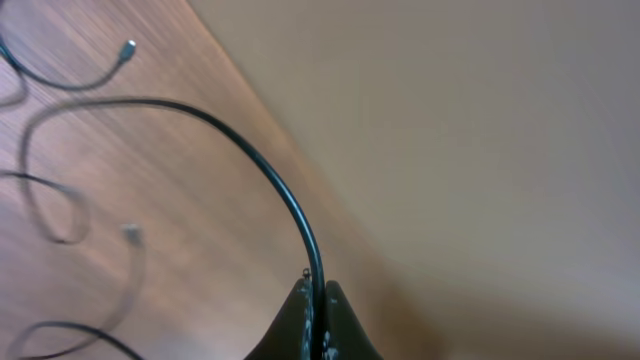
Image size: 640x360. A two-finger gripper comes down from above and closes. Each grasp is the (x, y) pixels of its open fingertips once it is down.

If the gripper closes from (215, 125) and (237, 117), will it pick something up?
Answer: No

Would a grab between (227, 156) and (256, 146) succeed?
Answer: Yes

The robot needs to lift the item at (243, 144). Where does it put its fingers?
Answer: [[224, 148], [252, 135]]

